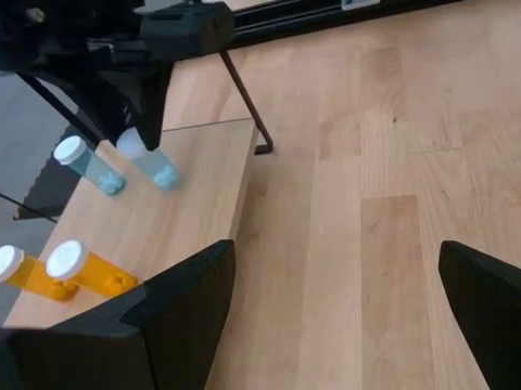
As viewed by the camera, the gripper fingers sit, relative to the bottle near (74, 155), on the right.
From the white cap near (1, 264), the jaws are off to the right as seen in the photo.
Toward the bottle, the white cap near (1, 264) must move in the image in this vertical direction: up.
